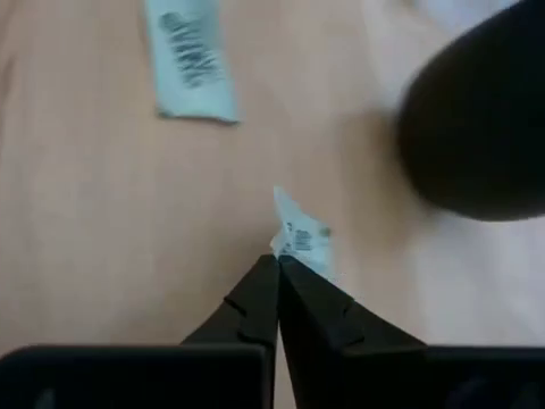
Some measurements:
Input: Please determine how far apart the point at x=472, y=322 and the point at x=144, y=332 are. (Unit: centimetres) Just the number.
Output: 19
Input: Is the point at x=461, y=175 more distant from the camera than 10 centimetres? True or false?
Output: True.
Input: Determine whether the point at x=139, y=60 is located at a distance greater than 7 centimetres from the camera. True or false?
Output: True.
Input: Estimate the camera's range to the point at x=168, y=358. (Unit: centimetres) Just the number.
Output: 3
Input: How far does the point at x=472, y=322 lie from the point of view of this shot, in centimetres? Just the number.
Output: 22
